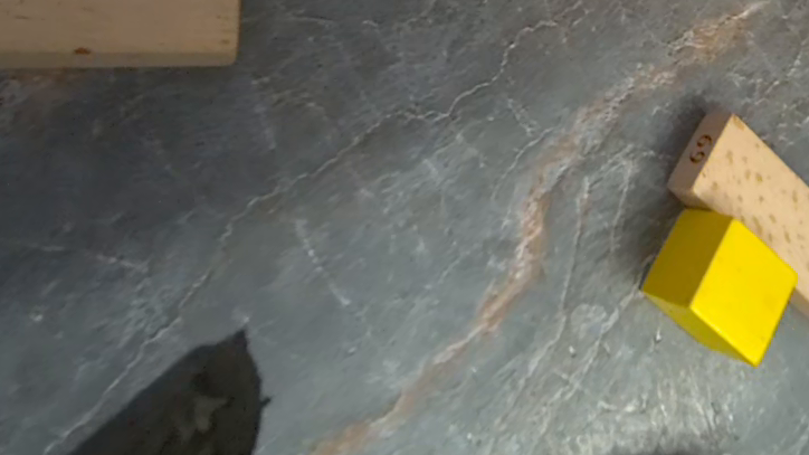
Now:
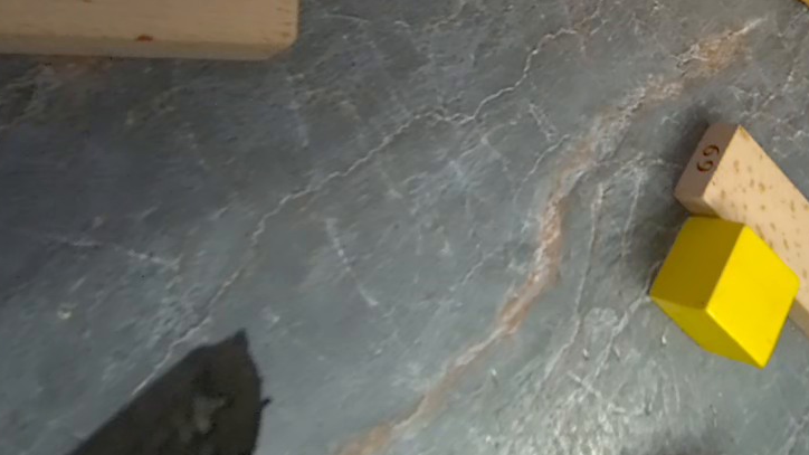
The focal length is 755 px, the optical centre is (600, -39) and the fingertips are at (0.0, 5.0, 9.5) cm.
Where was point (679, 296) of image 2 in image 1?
[667, 292]
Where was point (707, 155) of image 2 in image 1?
[700, 146]
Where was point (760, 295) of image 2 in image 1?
[752, 290]
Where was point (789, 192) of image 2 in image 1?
[790, 182]
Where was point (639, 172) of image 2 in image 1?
[629, 165]
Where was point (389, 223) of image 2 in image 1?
[361, 222]
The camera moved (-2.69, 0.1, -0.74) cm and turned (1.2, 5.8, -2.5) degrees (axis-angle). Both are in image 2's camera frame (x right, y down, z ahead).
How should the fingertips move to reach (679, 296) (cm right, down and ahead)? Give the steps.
Match in image 1: (667, 292)
Lens distortion: small
Without the rotation = (667, 292) rotated by (-1.2, -5.8, 2.5) degrees = (576, 311)
Disparity in x = 576 - 679 = -103 px
Pixels from centre = 576 - 600 = -24 px
Depth = (focal length · move right - pixels from centre · move ahead) / disparity = (755 · (-2.69) - (-24) · (-0.74)) / (-103) = (-2030.95 - 17.76) / (-103) = -2048.71 / (-103) = 19.9 cm
Right of the camera ≈ 2.1 cm
Down from the camera ≈ 8.3 cm
From the fingertips = (right, down, depth) - fingertips = (2.1, 8.3, 19.9) - (0.0, 5.0, 9.5) = (2.1, 3.3, 10.4) cm
Between the fingers? no
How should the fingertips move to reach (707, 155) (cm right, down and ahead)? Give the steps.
Match in image 1: (700, 146)
Lens distortion: small
Without the rotation = (700, 146) rotated by (-1.2, -5.8, 2.5) degrees = (615, 164)
Disparity in x = 615 - 707 = -92 px
Pixels from centre = 615 - 600 = 15 px
Depth = (focal length · move right - pixels from centre · move ahead) / disparity = (755 · (-2.69) - 15 · (-0.74)) / (-92) = (-2030.95 - (-11.1)) / (-92) = -2019.85 / (-92) = 22.0 cm
Right of the camera ≈ 3.1 cm
Down from the camera ≈ 5.3 cm
From the fingertips = (right, down, depth) - fingertips = (3.1, 5.3, 22.0) - (0.0, 5.0, 9.5) = (3.1, 0.3, 12.5) cm
Between the fingers? no
